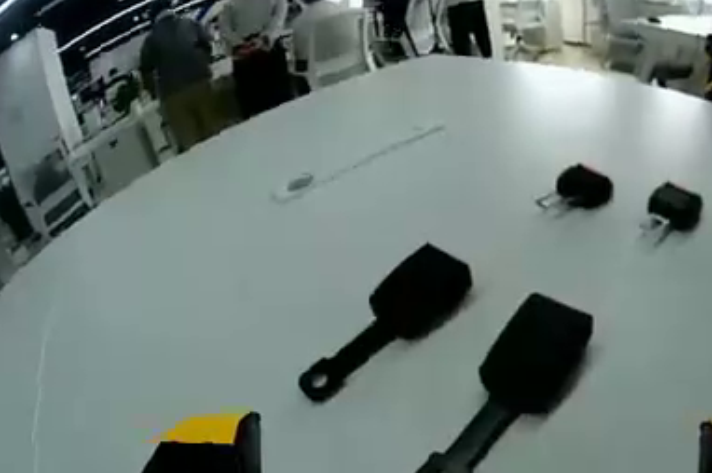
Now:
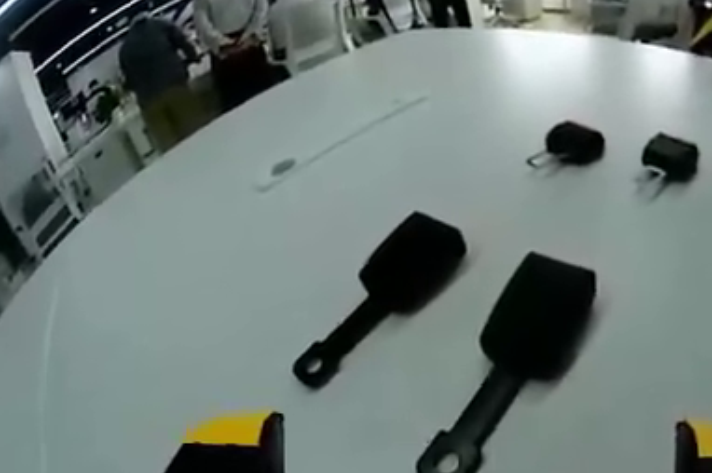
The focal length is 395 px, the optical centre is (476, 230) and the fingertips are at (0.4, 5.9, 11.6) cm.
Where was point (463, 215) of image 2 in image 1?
[472, 249]
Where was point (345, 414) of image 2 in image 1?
[344, 429]
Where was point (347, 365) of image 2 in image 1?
[351, 383]
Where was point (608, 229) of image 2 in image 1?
[610, 274]
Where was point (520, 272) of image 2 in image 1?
[522, 311]
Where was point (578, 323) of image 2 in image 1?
[574, 362]
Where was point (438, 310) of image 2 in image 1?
[442, 339]
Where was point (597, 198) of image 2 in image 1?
[601, 242]
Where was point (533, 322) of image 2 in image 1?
[530, 359]
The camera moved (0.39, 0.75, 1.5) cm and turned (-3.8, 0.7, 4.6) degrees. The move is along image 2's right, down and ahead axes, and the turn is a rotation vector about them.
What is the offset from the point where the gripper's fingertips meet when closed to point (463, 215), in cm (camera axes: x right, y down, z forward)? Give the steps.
In image 1: (472, 249)
Lens distortion: small
With the camera's turn undone = (472, 249) rotated by (3.8, -0.7, -4.6) degrees = (468, 223)
Parallax in y = 223 - 215 = 8 px, too small to triangulate
Estimated depth ≈ 35.0 cm
Right of the camera = (x - centre x) * depth / focal length = (463 - 476) * 35.0 / 395 = -1.2 cm
Down from the camera = (y - centre y) * depth / focal length = (215 - 230) * 35.0 / 395 = -1.3 cm
From the fingertips = (right, down, depth) - fingertips = (-1.2, -1.3, 35.0) - (0.4, 5.9, 11.6) = (-1.6, -7.2, 23.4) cm
Would closing now pinch that exact spot? no
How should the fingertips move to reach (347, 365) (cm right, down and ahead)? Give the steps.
In image 1: (351, 383)
Lens distortion: large, but it has little effect on this depth
With the camera's turn undone = (351, 383) rotated by (3.8, -0.7, -4.6) degrees = (360, 364)
Parallax in x = 360 - 347 = 13 px
Pixels from centre = 360 - 476 = -116 px
Depth = (focal length * move right - pixels from centre * move ahead) / parallax = (395 * 0.39 - (-116) * 1.5) / 13 = (154.05 - (-174)) / 13 = 328.05 / 13 = 25.2 cm
Right of the camera ≈ -9.0 cm
Down from the camera ≈ 9.4 cm
From the fingertips = (right, down, depth) - fingertips = (-9.0, 9.4, 25.2) - (0.4, 5.9, 11.6) = (-9.4, 3.5, 13.6) cm
Would closing now pinch that exact spot? no
